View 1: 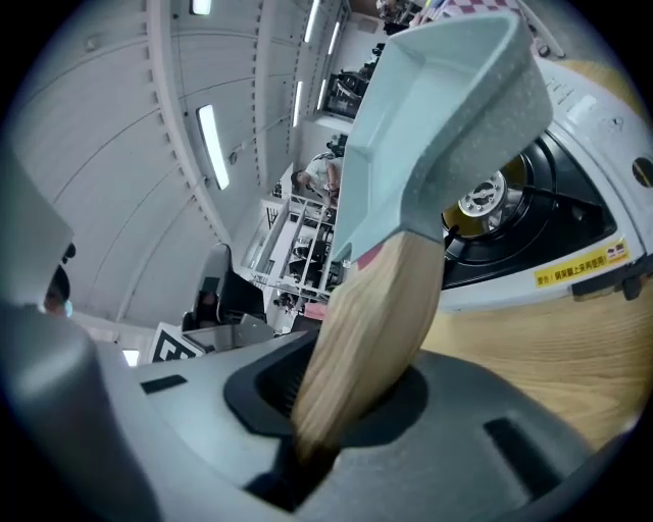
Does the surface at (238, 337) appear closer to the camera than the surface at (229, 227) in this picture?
Yes
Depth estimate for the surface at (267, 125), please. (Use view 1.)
9.1 ft
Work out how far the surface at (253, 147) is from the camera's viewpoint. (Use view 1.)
9.3 ft
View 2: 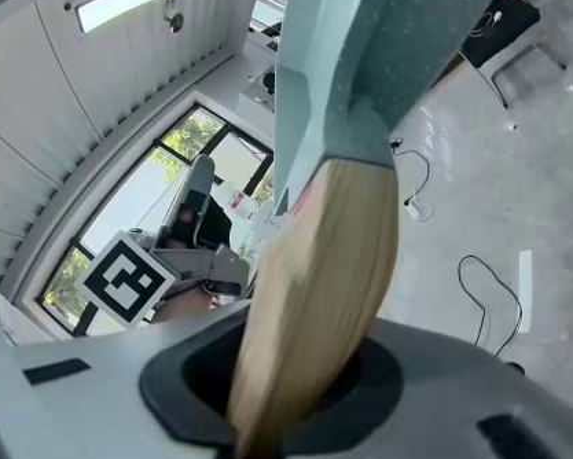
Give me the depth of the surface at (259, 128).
8.9 ft
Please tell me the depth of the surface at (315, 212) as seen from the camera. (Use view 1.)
12.3 ft
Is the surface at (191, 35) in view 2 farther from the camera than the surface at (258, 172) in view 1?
No
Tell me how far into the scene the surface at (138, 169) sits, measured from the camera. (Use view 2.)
7.7 ft
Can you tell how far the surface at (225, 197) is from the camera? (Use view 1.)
8.5 ft
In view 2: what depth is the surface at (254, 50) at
10.3 ft
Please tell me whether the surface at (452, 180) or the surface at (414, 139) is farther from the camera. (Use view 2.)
The surface at (414, 139)
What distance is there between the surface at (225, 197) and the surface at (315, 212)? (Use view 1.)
6.8 ft
